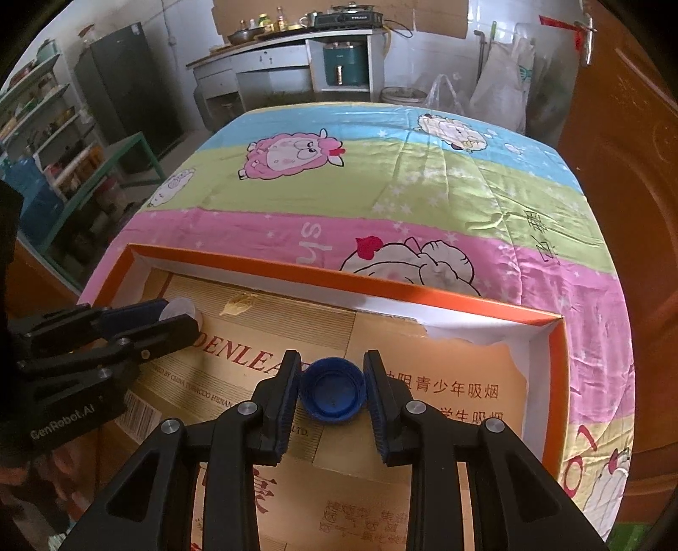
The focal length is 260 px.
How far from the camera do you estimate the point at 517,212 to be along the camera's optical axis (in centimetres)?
18.1

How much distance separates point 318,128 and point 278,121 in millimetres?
82

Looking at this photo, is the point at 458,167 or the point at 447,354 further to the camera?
the point at 458,167

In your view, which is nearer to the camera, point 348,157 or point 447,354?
point 447,354

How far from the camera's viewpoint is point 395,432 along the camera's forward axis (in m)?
0.072

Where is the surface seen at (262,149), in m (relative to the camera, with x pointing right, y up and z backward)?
(-0.084, 0.166, -0.269)

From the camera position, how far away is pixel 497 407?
0.345ft

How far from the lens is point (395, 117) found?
282mm

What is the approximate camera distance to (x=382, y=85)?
4.064 feet

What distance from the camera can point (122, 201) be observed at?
4.359ft

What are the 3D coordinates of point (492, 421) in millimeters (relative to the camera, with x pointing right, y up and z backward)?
(51, -43, -66)

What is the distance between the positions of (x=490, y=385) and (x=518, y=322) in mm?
36

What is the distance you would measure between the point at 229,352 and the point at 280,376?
56 mm

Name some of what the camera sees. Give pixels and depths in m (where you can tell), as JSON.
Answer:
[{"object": "white cap", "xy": [180, 307], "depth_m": 0.144}, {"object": "kitchen counter", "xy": [296, 55]}, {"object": "box", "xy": [339, 280], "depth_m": 0.128}, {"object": "blue bottle cap", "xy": [332, 392], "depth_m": 0.117}]

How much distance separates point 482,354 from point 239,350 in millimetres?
134

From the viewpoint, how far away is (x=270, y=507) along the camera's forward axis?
9.0cm

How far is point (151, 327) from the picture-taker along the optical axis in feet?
0.363
